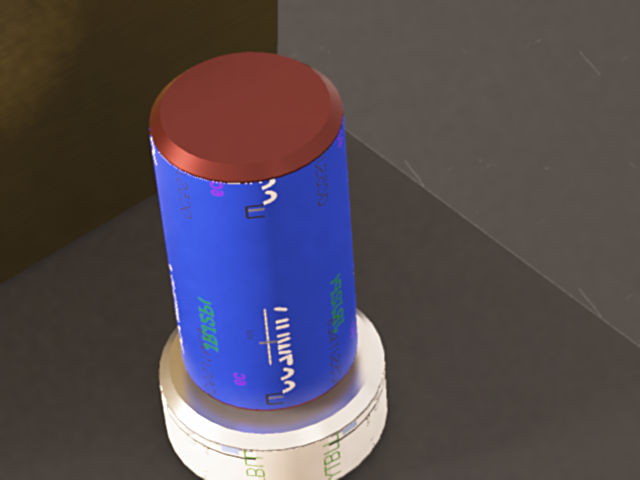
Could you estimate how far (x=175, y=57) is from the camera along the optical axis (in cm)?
90.2

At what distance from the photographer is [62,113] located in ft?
2.873

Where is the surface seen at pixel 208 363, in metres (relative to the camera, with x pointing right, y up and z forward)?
(-0.040, -0.045, 0.803)

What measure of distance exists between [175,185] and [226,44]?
0.607 feet

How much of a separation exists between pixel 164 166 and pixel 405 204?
8.46 inches

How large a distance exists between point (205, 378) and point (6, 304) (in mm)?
135

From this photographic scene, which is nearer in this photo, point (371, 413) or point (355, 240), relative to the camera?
point (371, 413)

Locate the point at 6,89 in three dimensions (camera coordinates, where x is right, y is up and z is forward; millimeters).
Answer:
(-119, 57, 844)

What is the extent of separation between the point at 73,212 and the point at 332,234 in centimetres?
18.7

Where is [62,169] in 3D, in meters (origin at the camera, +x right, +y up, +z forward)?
(-0.104, 0.028, 0.898)

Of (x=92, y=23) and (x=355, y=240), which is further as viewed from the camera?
(x=355, y=240)

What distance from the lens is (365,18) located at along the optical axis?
2.513 m

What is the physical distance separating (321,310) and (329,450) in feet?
0.201

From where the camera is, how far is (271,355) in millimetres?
789

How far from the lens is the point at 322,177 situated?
74.5 centimetres

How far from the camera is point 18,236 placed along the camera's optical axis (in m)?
0.906

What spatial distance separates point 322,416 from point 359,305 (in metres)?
0.097

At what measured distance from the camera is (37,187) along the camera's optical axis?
35.21 inches

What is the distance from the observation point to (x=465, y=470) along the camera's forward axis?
0.835 meters

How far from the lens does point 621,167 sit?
231.2 centimetres
